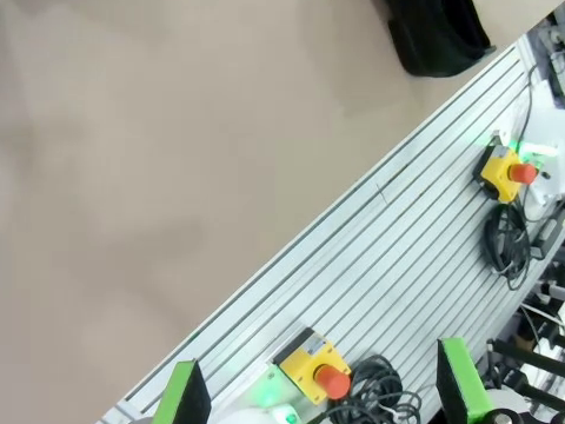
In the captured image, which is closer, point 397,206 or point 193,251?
point 193,251

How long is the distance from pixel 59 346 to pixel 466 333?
30.48 inches

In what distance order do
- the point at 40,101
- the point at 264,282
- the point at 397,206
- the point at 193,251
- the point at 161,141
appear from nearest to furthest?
the point at 40,101
the point at 161,141
the point at 193,251
the point at 264,282
the point at 397,206

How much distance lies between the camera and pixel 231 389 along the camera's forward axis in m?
0.57

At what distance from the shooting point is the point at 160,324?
36.3cm

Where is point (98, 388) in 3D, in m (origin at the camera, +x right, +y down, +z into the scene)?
(-0.170, 0.156, 0.340)

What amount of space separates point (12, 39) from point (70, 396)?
30.4cm

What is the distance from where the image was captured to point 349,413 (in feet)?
2.10

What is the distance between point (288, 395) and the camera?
0.60m

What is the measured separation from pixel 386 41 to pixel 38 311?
430 millimetres

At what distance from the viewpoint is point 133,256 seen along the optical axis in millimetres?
343

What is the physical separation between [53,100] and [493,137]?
0.74 m

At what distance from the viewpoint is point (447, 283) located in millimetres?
755

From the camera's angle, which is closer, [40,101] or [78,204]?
[40,101]

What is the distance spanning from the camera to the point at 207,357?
0.54m

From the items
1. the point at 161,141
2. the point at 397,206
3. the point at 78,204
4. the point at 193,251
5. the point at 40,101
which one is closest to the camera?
the point at 40,101

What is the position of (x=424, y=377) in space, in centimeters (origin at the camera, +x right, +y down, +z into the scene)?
(27.8, 32.6, 76.7)

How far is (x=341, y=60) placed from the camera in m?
0.41

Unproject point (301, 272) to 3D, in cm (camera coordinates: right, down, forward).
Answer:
(2.7, 8.5, 59.5)

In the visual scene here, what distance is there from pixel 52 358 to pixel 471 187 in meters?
0.71

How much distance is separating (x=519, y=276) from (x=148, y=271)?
2.620 ft

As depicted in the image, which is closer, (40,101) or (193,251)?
(40,101)

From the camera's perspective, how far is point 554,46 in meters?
2.13
